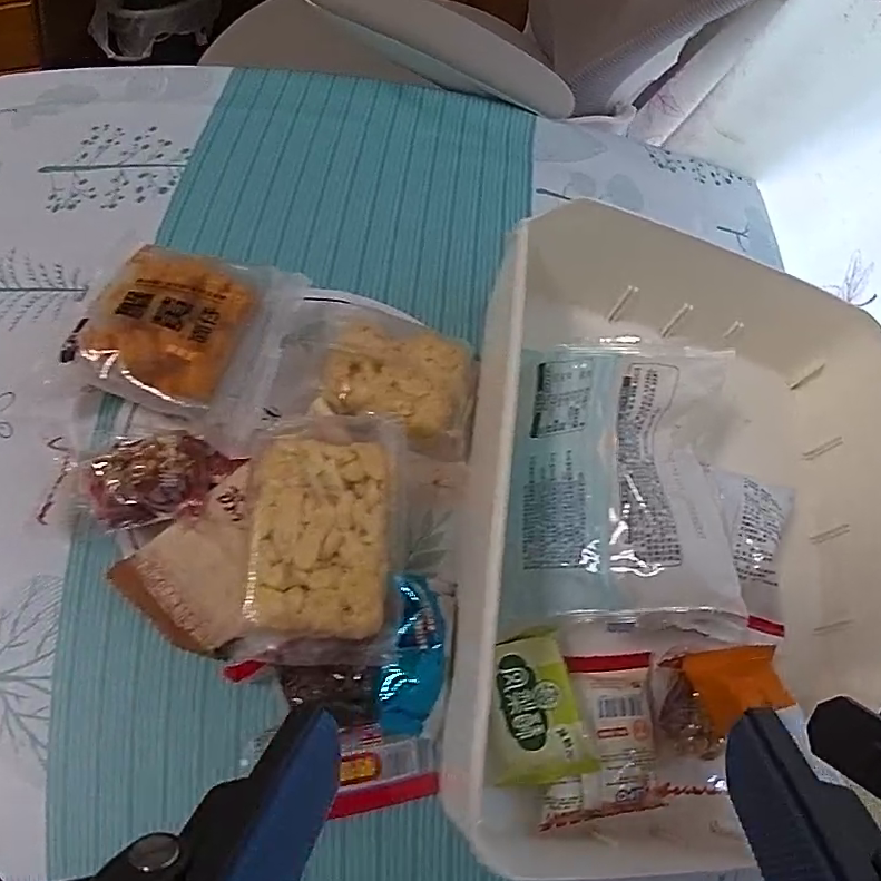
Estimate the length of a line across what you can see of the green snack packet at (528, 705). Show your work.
Physical size ≈ 6.9 cm
Edge pixels: (510, 640), (550, 783)
Size in the image = sqrt((550 - 510)^2 + (783 - 640)^2) = 148 px
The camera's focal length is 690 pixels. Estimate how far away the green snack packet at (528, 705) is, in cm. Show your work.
Distance = focal length * physical size / size in the image = 690 * 6.9 / 148 = 32.2 cm
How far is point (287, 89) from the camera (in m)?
0.389
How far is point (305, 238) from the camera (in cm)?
36.3
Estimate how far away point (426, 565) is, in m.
0.334
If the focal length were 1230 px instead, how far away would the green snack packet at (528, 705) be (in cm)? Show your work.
Distance = focal length * physical size / size in the image = 1230 * 6.9 / 148 = 57.3 cm
